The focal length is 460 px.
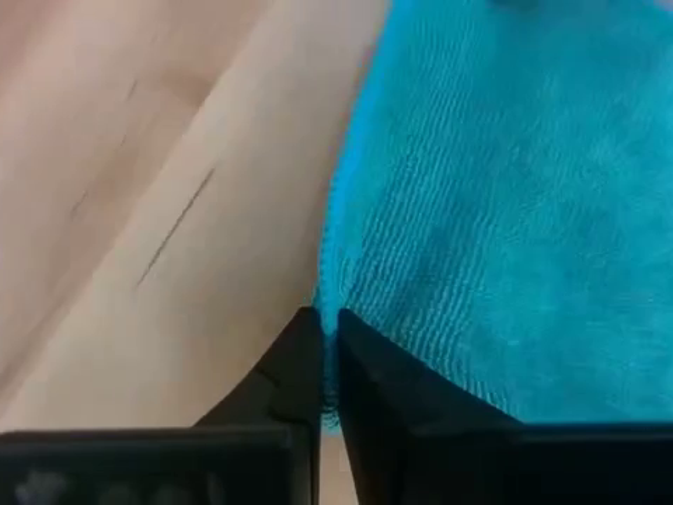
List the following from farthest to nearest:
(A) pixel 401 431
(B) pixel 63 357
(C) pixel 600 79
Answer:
(C) pixel 600 79 → (B) pixel 63 357 → (A) pixel 401 431

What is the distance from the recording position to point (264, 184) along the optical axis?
0.399 feet

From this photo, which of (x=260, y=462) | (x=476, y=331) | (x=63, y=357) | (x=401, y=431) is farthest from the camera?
(x=476, y=331)

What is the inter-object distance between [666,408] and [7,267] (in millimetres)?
178

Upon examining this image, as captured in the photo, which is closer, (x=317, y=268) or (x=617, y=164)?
(x=317, y=268)

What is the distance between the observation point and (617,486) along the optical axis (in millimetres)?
39

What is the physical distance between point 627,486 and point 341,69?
119 mm

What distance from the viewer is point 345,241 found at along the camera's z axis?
4.79 inches

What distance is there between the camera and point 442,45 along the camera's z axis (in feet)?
0.452

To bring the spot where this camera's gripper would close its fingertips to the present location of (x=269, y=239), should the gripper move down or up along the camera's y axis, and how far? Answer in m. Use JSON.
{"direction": "up", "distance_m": 0.022}

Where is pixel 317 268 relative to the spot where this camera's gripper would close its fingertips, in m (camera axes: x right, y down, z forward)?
(-0.005, -0.014, 0.011)

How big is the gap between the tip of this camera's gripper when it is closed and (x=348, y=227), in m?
0.028

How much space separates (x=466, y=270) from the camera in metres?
0.128

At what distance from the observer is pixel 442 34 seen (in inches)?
5.44

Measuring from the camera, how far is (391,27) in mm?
136

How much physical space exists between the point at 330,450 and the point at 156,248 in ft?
0.221

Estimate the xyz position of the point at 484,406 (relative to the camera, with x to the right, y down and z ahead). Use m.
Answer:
(0.021, 0.022, 0.067)

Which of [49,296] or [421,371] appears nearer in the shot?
[421,371]

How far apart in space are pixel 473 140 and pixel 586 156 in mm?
36

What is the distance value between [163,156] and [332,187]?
0.046m

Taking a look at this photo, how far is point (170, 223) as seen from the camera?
11.5 cm

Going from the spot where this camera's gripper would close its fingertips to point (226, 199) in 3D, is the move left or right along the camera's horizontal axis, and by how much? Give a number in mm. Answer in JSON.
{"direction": "left", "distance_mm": 29}

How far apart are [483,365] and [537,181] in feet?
0.183

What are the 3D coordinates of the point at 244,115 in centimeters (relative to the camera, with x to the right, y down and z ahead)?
(-2.5, -3.8, 12.3)

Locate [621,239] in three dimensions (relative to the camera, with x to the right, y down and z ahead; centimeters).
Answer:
(8.3, -0.4, 14.1)

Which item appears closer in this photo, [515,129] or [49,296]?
[49,296]

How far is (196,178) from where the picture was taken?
11.8 centimetres
